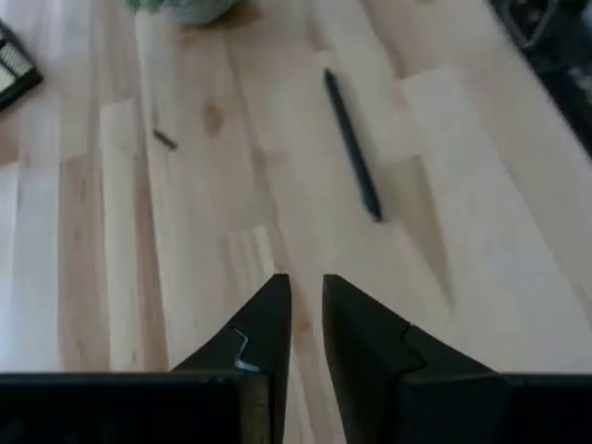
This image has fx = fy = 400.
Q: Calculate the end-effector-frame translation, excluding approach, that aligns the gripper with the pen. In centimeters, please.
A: Slide 4.7 centimeters to the right and 0.8 centimeters up.
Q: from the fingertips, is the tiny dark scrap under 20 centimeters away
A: no
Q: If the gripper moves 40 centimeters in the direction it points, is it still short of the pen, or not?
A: no
